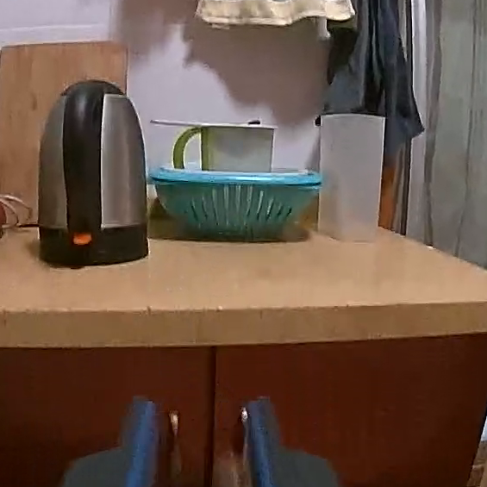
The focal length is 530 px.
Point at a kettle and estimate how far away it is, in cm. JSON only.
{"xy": [94, 199], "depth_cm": 62.8}
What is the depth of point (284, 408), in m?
0.560
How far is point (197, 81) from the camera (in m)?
1.002
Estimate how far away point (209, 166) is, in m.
0.860
